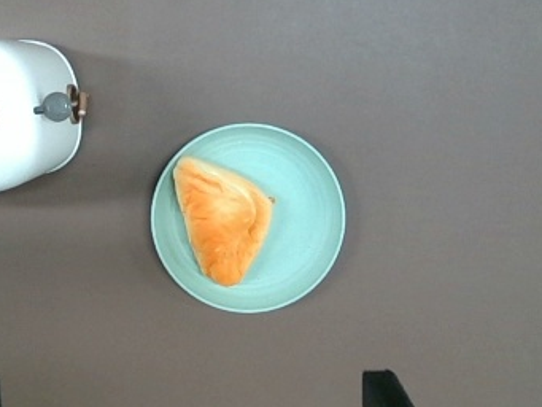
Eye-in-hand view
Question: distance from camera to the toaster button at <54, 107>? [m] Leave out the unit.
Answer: 0.501

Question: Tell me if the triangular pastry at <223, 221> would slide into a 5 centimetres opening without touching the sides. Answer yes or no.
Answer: no

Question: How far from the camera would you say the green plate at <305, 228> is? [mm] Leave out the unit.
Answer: 647

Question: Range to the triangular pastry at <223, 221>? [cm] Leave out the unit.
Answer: 60.4

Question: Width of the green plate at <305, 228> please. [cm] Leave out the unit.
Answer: 20.3

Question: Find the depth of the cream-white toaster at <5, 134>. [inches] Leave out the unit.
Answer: 19.1

